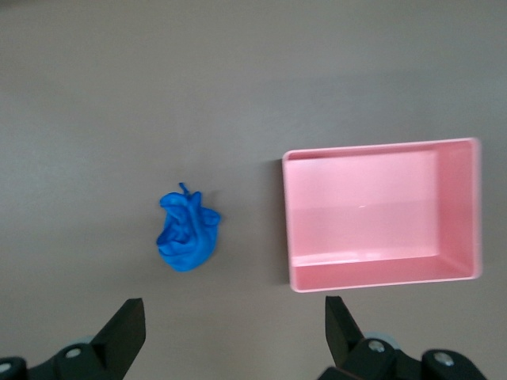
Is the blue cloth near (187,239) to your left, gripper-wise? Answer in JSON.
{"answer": true}
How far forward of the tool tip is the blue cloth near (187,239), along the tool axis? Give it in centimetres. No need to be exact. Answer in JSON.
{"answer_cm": 41}
